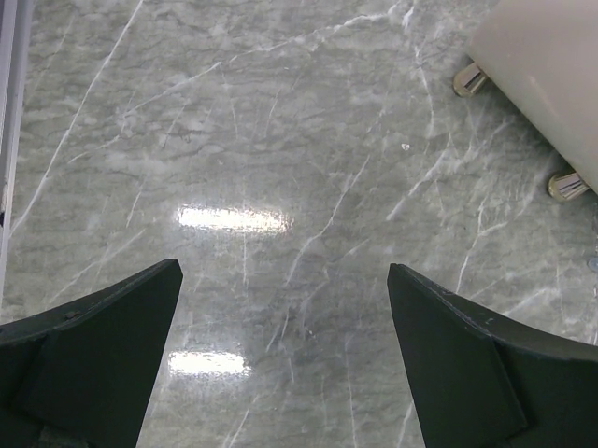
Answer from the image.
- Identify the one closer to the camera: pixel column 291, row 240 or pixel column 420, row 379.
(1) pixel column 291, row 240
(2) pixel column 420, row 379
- 2
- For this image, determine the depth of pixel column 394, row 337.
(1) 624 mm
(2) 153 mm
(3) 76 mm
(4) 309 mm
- 4
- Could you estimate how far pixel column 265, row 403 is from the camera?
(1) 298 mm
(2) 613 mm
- 1
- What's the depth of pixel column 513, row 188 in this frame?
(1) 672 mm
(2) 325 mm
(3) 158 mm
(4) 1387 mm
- 2
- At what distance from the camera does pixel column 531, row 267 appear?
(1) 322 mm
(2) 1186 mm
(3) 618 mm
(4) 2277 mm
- 1
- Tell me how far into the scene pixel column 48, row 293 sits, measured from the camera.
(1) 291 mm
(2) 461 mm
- 1
